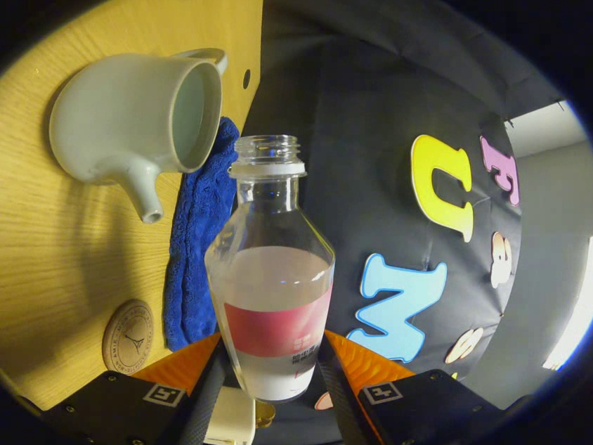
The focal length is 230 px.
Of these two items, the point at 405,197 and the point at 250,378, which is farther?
the point at 405,197

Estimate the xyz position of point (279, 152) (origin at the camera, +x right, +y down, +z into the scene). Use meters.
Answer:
(-0.005, -0.029, 0.078)

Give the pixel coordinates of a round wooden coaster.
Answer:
[128,336]

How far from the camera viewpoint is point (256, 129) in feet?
1.683

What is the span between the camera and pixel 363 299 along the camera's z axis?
491mm

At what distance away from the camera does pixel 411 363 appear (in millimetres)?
505

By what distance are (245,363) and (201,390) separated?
3.3cm

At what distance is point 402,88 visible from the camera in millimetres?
553

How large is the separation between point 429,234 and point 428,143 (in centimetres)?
31.4

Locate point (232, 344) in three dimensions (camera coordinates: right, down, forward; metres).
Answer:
(-0.029, 0.064, 0.087)

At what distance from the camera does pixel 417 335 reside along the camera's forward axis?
0.515 metres

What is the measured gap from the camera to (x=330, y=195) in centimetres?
51.3

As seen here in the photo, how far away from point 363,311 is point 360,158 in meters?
0.425

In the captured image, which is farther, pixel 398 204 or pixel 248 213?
pixel 398 204

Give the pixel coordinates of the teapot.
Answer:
(129, 118)

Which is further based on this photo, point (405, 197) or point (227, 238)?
point (405, 197)

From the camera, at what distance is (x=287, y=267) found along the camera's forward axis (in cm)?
7.5

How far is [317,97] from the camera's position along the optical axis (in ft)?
1.654

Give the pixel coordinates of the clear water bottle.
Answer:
[273,273]

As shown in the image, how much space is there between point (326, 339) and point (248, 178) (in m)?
0.108
